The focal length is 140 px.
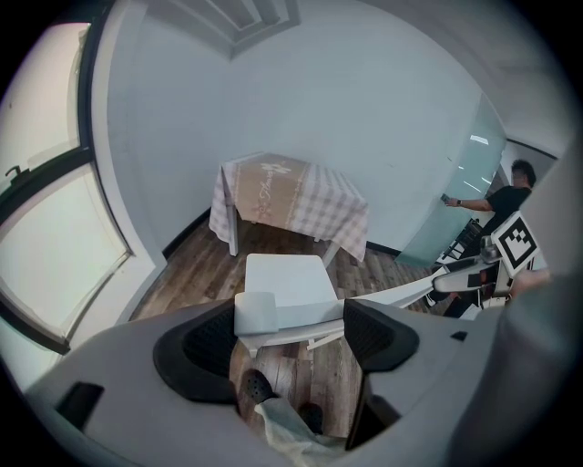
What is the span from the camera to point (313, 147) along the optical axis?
3.528ft

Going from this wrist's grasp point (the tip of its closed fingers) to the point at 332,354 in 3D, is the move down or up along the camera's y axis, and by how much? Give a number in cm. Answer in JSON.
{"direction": "down", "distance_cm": 70.8}

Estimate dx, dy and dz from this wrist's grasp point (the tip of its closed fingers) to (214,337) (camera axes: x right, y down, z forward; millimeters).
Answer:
(-55, 8, -47)

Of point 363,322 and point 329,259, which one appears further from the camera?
point 329,259

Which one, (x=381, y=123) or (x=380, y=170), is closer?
(x=381, y=123)

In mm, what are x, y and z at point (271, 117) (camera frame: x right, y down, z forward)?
(-183, -992, 955)

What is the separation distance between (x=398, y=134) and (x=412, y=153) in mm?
235

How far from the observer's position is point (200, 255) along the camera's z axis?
100.2 cm

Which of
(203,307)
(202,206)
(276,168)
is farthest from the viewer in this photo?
(202,206)

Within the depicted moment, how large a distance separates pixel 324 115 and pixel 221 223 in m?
1.151

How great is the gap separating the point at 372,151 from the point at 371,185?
32.1 centimetres

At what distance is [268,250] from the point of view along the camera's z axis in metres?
1.243

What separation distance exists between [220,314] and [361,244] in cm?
78.1

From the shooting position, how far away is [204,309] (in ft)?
0.234

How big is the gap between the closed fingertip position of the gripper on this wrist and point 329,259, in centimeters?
88.4

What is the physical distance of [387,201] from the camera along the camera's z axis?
1267 mm

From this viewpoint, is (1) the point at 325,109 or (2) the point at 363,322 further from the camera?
(1) the point at 325,109

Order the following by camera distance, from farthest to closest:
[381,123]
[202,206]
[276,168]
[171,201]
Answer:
[202,206], [381,123], [171,201], [276,168]

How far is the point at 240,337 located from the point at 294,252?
1.227 meters

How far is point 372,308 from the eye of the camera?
0.077 meters

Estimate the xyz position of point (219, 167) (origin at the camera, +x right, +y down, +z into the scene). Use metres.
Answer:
(-0.387, -0.351, 0.633)

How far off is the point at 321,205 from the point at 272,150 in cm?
81.7

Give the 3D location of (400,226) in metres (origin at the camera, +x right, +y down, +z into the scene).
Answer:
(1.287, -0.089, 1.418)

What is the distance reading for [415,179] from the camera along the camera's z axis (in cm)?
107.8

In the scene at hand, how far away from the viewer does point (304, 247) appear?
1.391 metres

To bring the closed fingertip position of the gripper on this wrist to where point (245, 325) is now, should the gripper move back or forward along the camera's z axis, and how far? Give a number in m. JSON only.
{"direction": "back", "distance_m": 0.030}

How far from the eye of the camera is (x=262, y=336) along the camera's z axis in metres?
0.085
